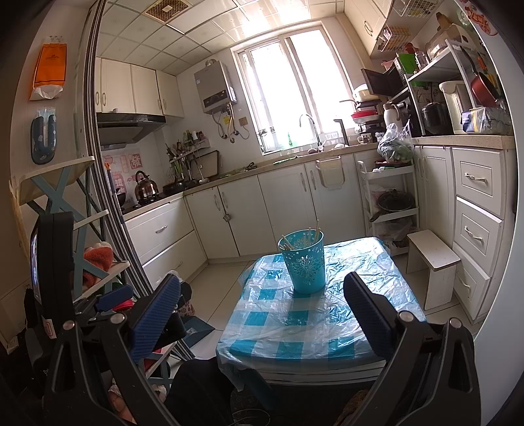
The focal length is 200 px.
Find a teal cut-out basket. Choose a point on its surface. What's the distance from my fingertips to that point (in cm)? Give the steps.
Where the fingertips would meet: pixel (263, 275), depth ≈ 12.9 cm
Teal cut-out basket: pixel (304, 262), depth ≈ 51.2 cm
Forward = object depth - fingertip depth = 51.2 - 12.9 = 38.3 cm
Right of the fingertips ≈ 11.0 cm
Down from the fingertips ≈ 7.6 cm
Straight-line distance = sqrt(forward^2 + right^2 + down^2) = sqrt(38.3^2 + 11.0^2 + 7.6^2) = 40.6 cm
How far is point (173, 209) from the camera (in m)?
1.632
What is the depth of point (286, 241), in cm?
59.9
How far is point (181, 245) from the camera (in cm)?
165.8
